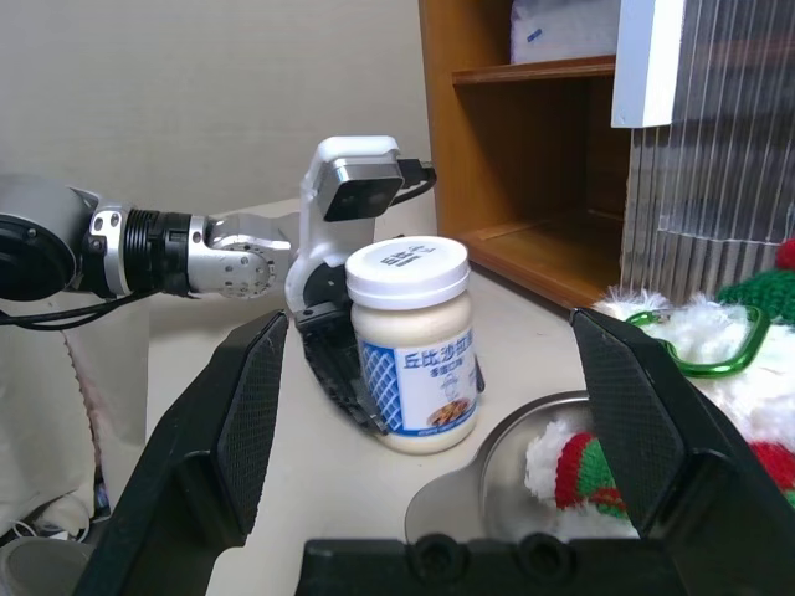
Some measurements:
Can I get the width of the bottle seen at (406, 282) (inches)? 2.1 inches.
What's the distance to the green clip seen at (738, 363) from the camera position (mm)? 139 millimeters.
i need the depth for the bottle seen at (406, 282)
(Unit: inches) 8.3 inches.
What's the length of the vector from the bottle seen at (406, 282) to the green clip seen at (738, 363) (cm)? 12.0 centimeters.
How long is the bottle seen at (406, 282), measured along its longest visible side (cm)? 10.8 centimeters.
